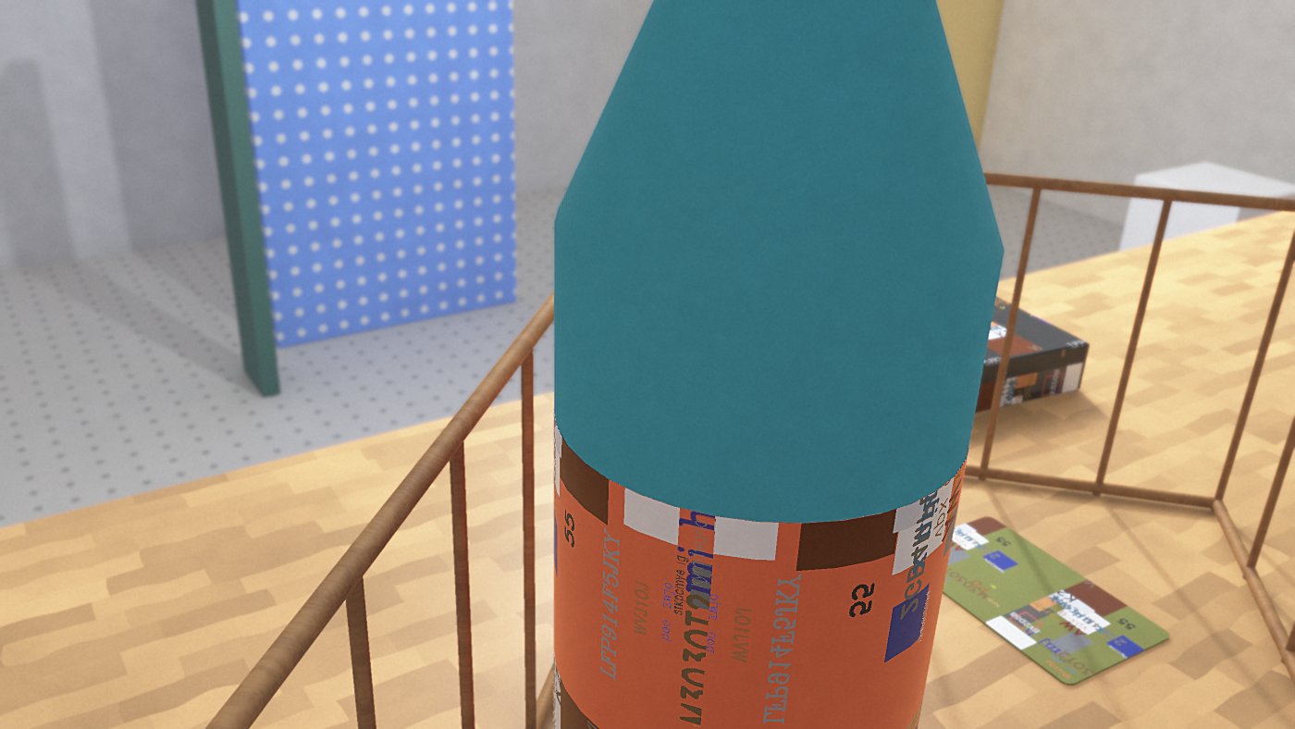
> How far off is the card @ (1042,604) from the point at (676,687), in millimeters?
254 mm
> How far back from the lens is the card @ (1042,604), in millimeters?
401 mm
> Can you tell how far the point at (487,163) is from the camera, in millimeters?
2635 mm
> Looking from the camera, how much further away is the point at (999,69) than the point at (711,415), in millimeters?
3720 mm
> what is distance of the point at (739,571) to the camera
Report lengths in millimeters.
177 mm
